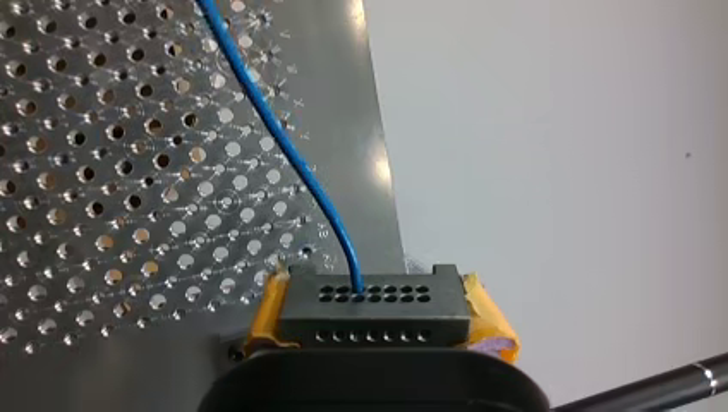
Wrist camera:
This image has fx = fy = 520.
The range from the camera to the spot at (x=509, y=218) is 39.2 cm.
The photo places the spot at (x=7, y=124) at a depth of 27.4 cm.
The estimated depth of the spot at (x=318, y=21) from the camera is 30.5 cm.
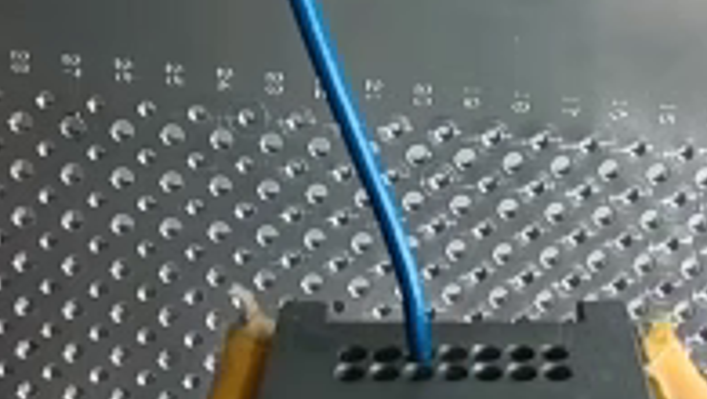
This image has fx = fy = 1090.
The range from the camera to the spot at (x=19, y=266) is 47.3 cm.
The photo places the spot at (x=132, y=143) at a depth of 45.2 cm.
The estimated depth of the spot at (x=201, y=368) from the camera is 48.0 cm.
